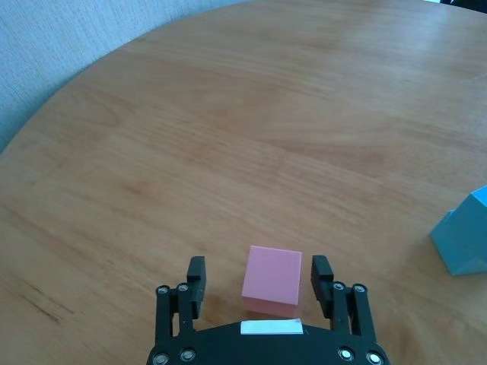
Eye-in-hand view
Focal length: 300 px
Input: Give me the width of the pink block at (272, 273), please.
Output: Around 2.9 centimetres
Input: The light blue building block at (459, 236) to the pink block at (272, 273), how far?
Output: Around 10.9 centimetres
